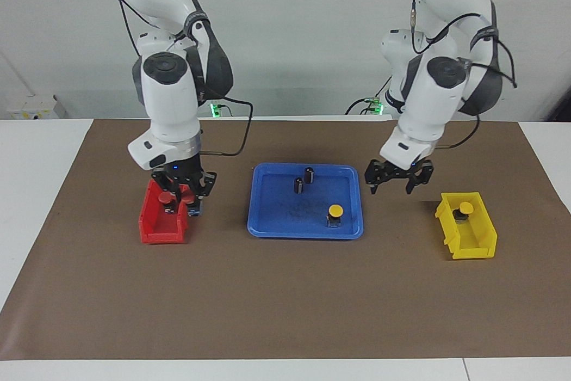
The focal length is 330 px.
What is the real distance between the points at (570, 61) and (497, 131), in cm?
106.7
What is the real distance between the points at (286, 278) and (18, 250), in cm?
74.6
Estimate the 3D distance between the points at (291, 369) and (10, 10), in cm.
187.1
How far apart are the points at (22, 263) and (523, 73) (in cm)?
237.4
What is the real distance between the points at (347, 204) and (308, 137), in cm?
30.6
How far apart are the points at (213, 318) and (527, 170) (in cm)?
110.4
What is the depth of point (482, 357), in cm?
79.1
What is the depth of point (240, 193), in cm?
105.2
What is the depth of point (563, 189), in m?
1.090
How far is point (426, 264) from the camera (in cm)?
92.5
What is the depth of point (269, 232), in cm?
94.7
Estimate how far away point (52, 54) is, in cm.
165.9
